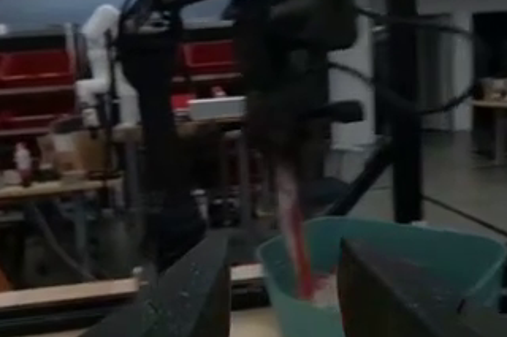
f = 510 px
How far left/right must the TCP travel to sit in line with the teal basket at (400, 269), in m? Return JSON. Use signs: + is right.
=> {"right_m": 0.016}
